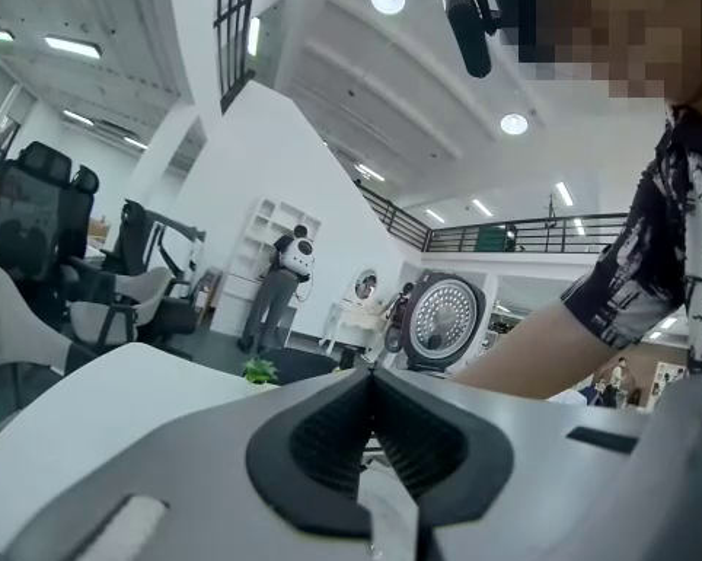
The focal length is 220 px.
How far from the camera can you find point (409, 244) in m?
6.071

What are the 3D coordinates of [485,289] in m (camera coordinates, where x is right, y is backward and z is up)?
(2.917, -4.301, -0.232)

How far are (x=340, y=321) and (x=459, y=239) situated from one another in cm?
414.6

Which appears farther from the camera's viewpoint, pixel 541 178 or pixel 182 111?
pixel 541 178

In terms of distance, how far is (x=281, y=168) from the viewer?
308.0 centimetres

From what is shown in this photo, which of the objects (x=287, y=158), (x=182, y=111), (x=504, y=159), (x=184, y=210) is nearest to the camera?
(x=182, y=111)

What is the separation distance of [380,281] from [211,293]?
111.21 inches

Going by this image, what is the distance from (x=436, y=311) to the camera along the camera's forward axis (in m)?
0.589

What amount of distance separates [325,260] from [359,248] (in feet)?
2.183

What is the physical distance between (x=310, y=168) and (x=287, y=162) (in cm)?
38.5

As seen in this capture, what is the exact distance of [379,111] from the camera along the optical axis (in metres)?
5.324

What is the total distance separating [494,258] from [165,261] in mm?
5336

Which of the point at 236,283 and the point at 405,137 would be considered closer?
the point at 236,283

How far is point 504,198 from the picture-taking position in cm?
587.3

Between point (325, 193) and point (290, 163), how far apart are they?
2.394 ft

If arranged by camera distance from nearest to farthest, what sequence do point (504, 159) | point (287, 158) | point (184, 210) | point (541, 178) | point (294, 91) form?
point (184, 210) < point (287, 158) < point (541, 178) < point (504, 159) < point (294, 91)

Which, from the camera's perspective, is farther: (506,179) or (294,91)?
(294,91)

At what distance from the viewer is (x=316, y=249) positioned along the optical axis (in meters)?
3.474

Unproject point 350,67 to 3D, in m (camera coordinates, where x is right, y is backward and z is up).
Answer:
(-0.101, -4.088, 5.314)

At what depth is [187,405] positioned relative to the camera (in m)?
0.363

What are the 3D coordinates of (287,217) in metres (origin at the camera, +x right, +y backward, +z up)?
(-0.963, -3.173, 0.933)

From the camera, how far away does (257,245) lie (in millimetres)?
3017

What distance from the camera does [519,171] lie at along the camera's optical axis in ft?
14.079
